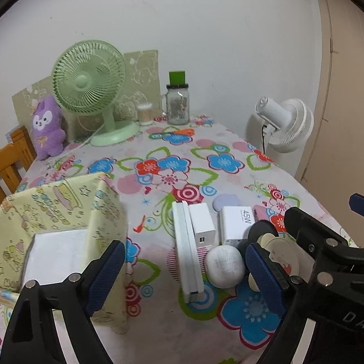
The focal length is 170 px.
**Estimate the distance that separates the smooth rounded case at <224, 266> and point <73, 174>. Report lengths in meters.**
Around 0.391 meters, point to point.

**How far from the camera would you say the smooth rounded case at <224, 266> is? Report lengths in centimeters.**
Somewhere near 17.0 centimeters.

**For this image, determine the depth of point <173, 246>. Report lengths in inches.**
Looks like 8.5 inches.

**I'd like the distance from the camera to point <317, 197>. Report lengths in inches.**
Looks like 40.3 inches.

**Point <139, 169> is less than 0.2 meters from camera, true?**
No.

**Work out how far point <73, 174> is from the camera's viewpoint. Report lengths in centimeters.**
About 36.7 centimeters.

